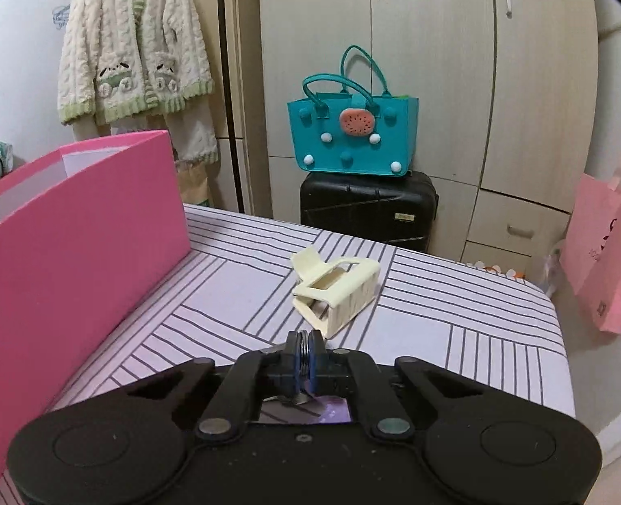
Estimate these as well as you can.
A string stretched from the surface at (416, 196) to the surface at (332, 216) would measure 226 mm.
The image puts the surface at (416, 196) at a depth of 712 mm.
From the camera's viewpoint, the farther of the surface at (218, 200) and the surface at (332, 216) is the surface at (218, 200).
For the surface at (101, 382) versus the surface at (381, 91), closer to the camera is the surface at (101, 382).
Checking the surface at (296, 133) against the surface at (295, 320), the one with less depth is the surface at (295, 320).
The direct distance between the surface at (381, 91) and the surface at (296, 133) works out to 292 mm.
